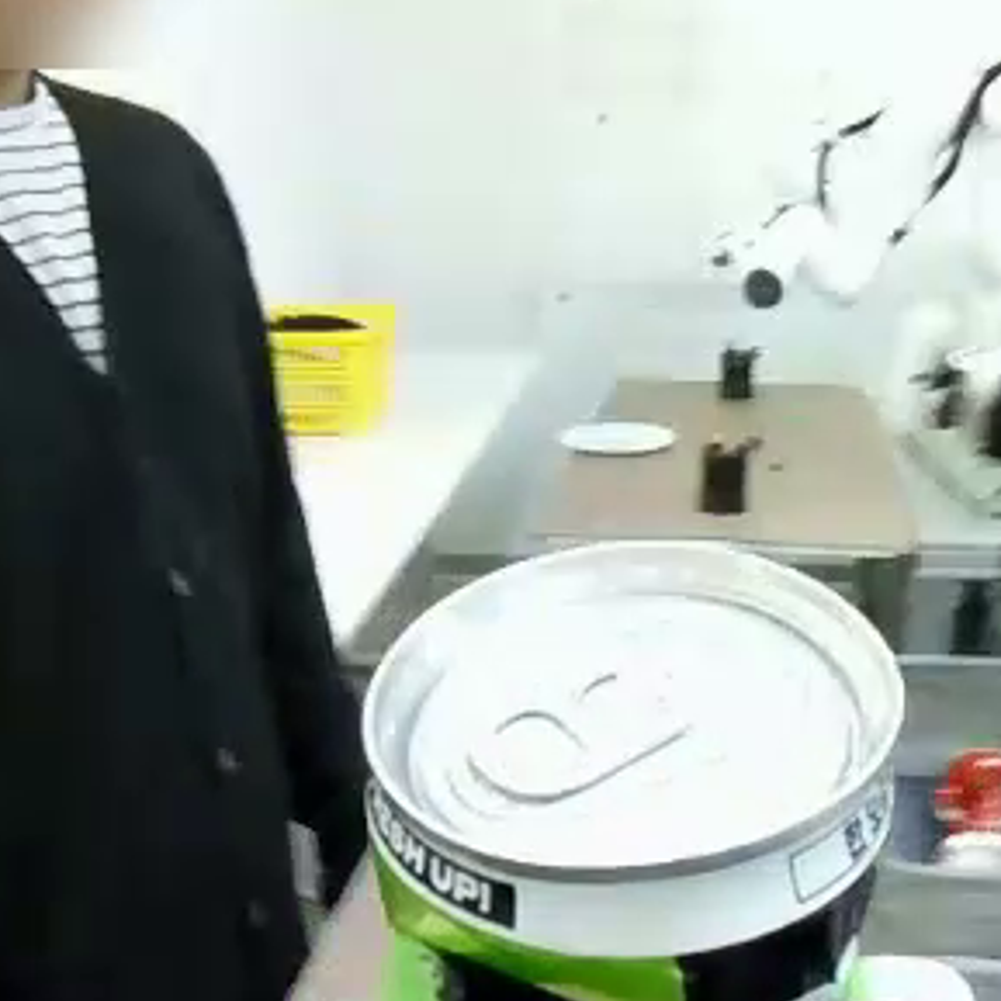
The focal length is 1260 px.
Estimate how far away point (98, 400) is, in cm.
59.8
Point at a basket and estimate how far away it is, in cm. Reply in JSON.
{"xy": [334, 344], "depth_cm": 211.5}
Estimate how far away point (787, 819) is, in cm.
10.0
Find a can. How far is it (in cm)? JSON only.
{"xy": [635, 742], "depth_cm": 11.1}
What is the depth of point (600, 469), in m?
2.191
